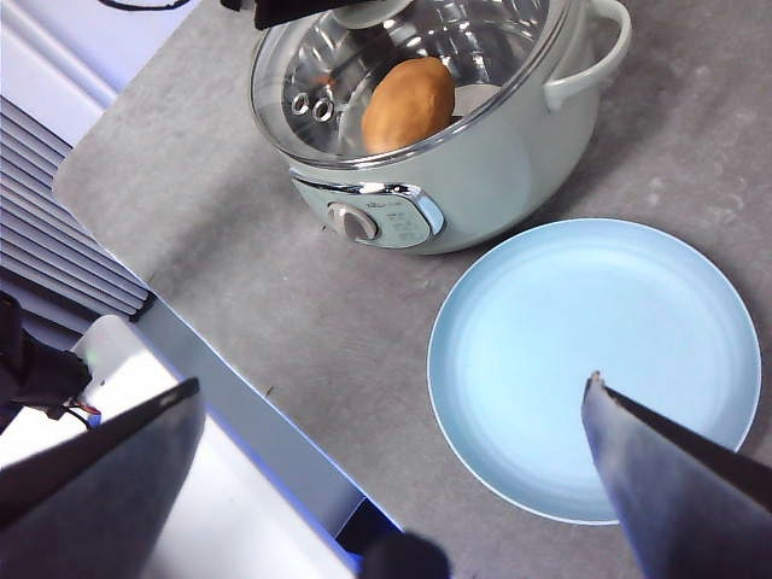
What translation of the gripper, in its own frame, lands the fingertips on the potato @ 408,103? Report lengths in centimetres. right 1.0 cm, then up 5.5 cm, then forward 30.0 cm
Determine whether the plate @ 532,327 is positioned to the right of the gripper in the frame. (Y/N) Y
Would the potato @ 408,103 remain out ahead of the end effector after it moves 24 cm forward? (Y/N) Y
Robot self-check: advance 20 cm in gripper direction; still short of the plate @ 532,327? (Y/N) Y
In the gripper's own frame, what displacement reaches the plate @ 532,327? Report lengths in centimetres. right 9.8 cm, then down 9.4 cm, then forward 23.6 cm
